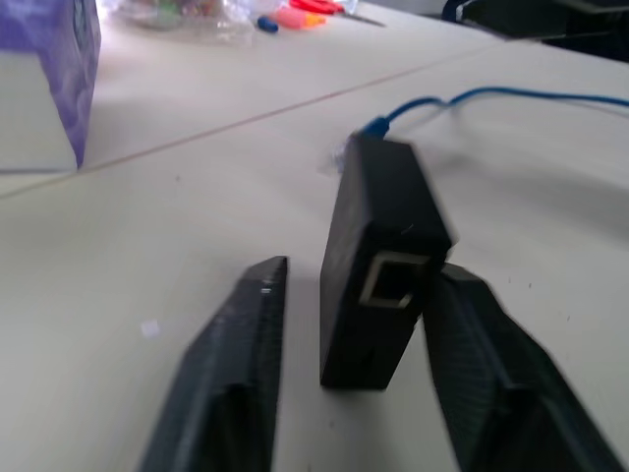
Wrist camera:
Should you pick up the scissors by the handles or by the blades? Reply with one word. Handles
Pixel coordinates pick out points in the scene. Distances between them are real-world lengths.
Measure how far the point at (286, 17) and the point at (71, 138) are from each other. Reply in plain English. The point at (71, 138) lies at a distance from the point at (286, 17) of about 369 mm.
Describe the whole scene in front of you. A black rectangular block stands on a pale tabletop between two dark gripper fingers. Behind it are a blue cable, a purple and white box at the left, and some small items near the far edge, including red-handled scissors and a clear plastic bag.
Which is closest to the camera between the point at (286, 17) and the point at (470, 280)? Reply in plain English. Of the two, the point at (286, 17) and the point at (470, 280), the one nearest the camera is the point at (470, 280).
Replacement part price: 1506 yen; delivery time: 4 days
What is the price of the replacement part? 1506 yen
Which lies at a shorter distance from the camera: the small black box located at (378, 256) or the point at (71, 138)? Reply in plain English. Depth-wise, of the small black box located at (378, 256) and the point at (71, 138), the nearer is the small black box located at (378, 256).
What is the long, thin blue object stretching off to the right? It is a blue cable.
